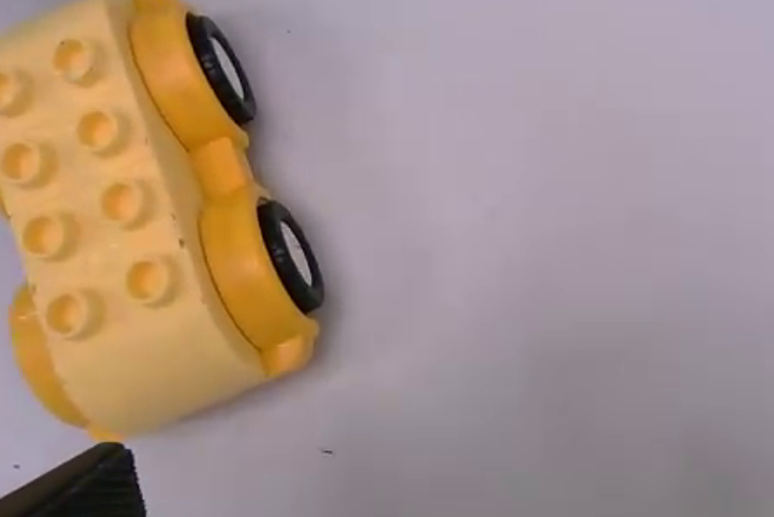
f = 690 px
Looking through the wrist camera, the vertical separation between the gripper's forward line and the tiny base studs near <126, 206> is 2.0 centimeters up.
The gripper's remaining advance to be level with the tiny base studs near <126, 206> is 4.9 centimeters.
To grasp the tiny base studs near <126, 206>, the jaws have to slide left.
